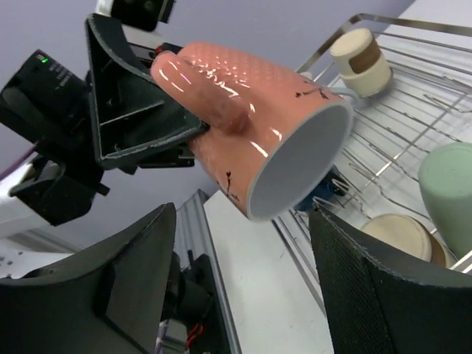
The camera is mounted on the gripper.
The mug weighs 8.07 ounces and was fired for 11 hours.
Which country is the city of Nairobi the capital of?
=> Kenya
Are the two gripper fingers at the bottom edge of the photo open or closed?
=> Open
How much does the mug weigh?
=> 8.07 ounces
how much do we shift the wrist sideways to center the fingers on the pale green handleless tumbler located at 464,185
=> right 6.5 in
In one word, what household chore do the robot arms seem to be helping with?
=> Dishes
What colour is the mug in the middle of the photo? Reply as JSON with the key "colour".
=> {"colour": "orange"}
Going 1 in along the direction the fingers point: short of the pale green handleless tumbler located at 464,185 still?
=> yes
